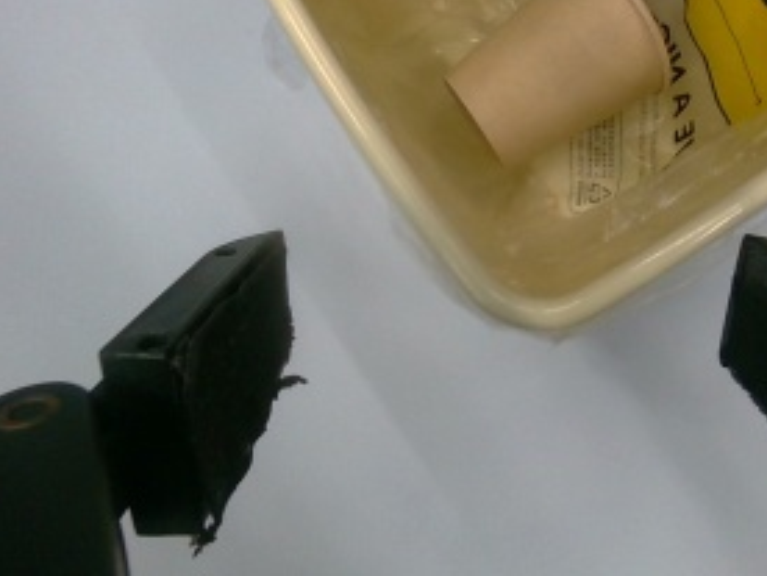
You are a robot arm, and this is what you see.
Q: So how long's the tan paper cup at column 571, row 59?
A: 0.081 m
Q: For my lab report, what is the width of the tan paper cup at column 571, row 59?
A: 0.057 m
